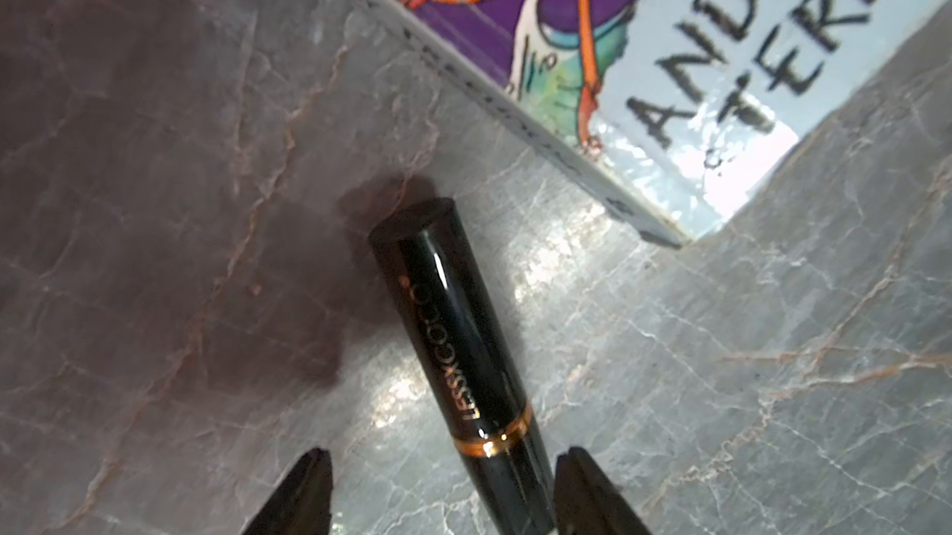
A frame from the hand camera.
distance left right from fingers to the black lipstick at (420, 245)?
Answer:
Estimate: 5 mm to the left.
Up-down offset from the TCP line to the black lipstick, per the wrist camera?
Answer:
Shift 44 mm up to line up.
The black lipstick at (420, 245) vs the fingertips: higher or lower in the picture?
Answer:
The black lipstick at (420, 245) is higher in the picture.
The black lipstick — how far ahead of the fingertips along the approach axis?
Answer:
Something like 13 mm.
